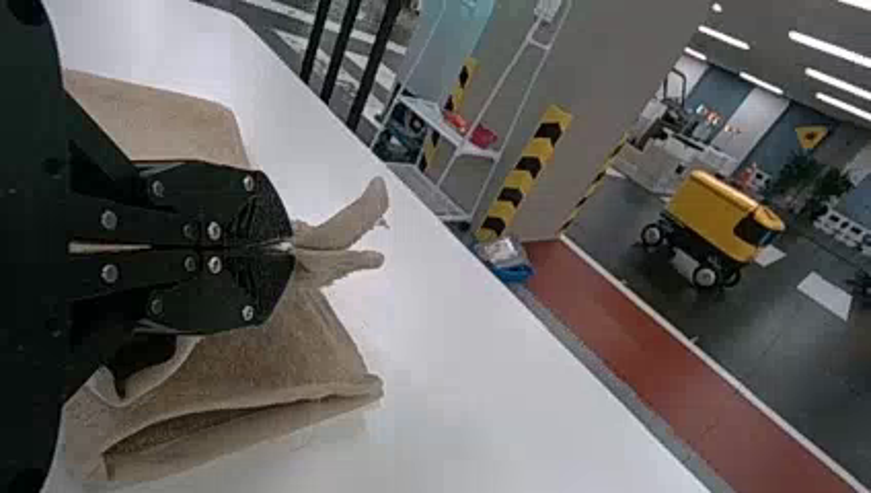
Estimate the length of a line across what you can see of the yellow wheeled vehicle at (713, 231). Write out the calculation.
Real size ≈ 73.3 cm
Endpoints: (673, 197), (748, 261)
Size in pixels = √((748 − 673)² + (261 − 197)²) = 99 px
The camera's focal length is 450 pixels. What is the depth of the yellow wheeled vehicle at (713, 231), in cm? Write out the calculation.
Distance = focal length × real size ÷ size in pixels = 450 × 73.3 ÷ 99 = 333.2 cm
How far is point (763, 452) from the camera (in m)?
1.993
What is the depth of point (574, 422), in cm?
36.2
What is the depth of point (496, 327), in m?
0.423
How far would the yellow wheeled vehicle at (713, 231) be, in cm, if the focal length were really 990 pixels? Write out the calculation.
Distance = focal length × real size ÷ size in pixels = 990 × 73.3 ÷ 99 = 733.0 cm
